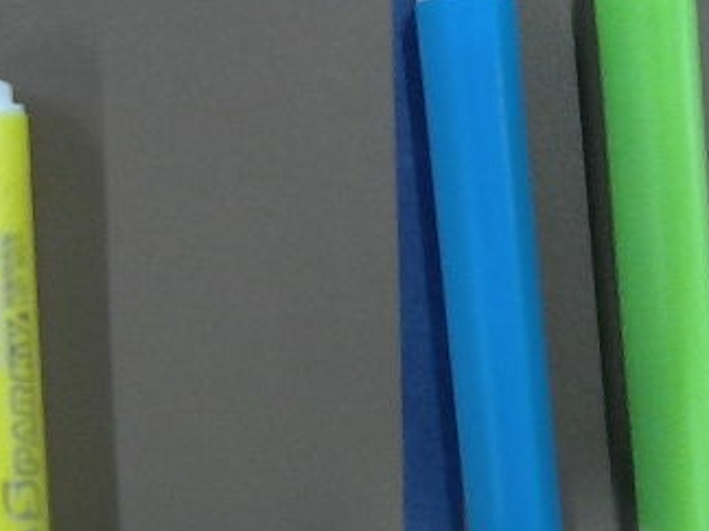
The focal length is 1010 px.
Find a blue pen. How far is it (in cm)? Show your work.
Location: (469, 31)
Edge pixels: (450, 338), (541, 329)
Apparent size = √((541 − 450)² + (338 − 329)²) = 91 px
Actual size ≈ 1.4 cm
Depth = focal length × actual size ÷ apparent size = 1010 × 1.4 ÷ 91 = 15.5 cm
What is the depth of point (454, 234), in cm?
15.7
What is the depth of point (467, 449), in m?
0.161
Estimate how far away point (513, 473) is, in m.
0.157
